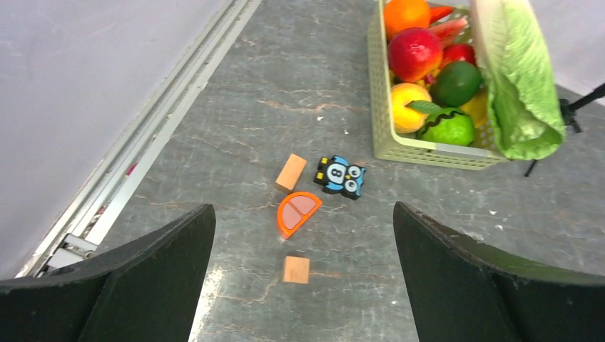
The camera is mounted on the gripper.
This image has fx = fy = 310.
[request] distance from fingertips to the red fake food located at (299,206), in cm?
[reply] Measured at the fingertips, my distance to the red fake food located at (299,206) is 24.9 cm.
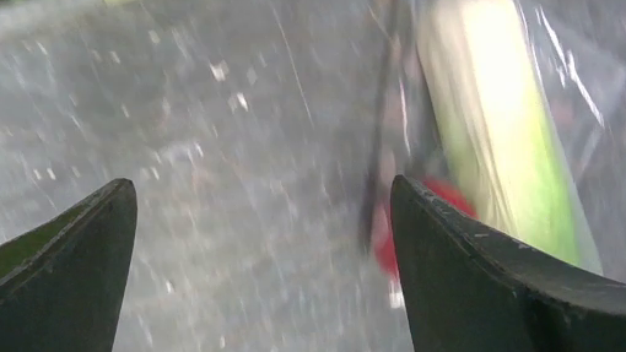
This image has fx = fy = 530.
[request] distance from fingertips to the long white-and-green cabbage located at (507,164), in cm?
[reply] Measured at the fingertips, my distance to the long white-and-green cabbage located at (507,164) is 25.7 cm.
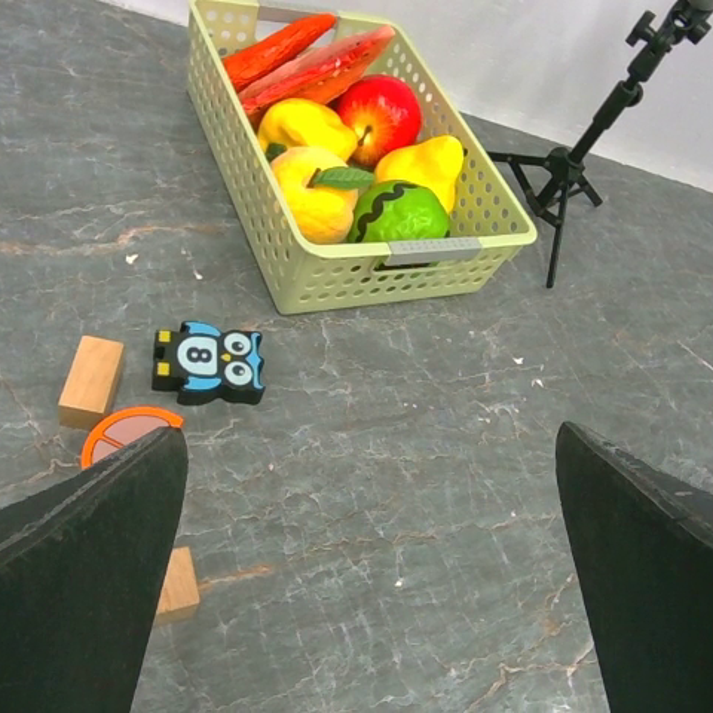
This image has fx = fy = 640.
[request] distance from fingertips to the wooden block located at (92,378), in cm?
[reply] Measured at the fingertips, my distance to the wooden block located at (92,378) is 27.3 cm.
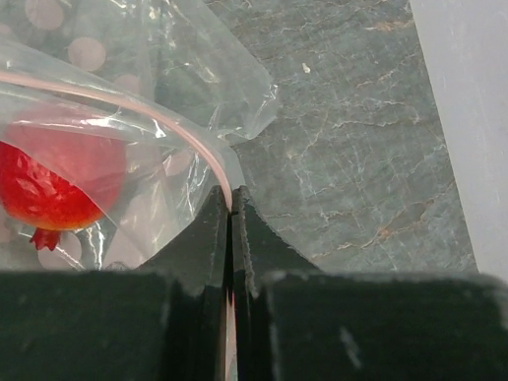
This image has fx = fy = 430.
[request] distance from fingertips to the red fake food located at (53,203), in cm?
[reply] Measured at the fingertips, my distance to the red fake food located at (53,203) is 12.3 cm.
